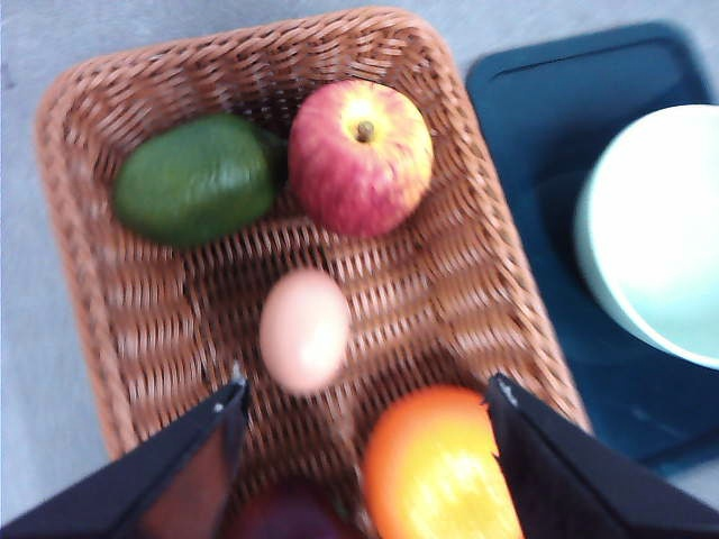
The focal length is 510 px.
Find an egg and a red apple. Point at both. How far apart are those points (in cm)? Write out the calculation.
Egg: pixel (305, 330), depth ≈ 24.0 cm
Red apple: pixel (360, 155), depth ≈ 22.3 cm
Difference across the image ≈ 8.3 cm
Depth difference = 24.0 − 22.3 = 1.7 cm
Total distance = √(difference across the image² + depth difference²) = √(8.3² + 1.7²) = 8.5 cm
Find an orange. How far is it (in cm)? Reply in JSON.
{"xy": [440, 469], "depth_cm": 21.7}
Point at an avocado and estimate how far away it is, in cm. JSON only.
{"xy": [199, 179], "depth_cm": 22.9}
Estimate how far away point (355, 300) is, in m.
0.285
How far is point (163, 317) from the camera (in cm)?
25.1
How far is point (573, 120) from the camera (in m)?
0.328
